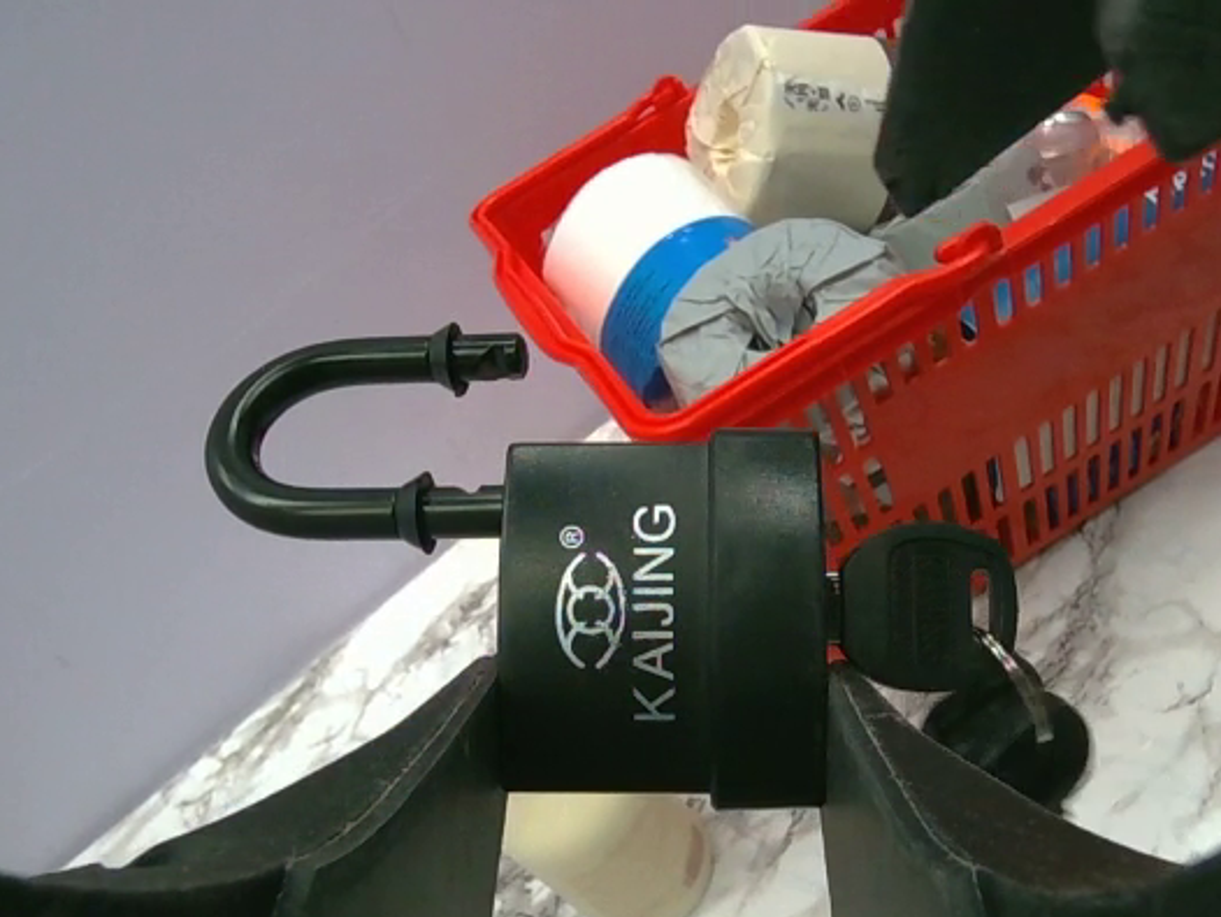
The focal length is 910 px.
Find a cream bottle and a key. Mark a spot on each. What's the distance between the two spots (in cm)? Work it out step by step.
Cream bottle: pixel (625, 857), depth ~ 41.5 cm
Key: pixel (904, 590), depth ~ 14.0 cm
Difference in the image plane ~ 14.6 cm
Depth difference = 41.5 - 14.0 = 27.5 cm
Distance = sqrt(difference in the image plane**2 + depth difference**2) = sqrt(14.6**2 + 27.5**2) = 31.1 cm
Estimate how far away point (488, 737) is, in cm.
12.8
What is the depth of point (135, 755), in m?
0.68
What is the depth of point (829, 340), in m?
0.34
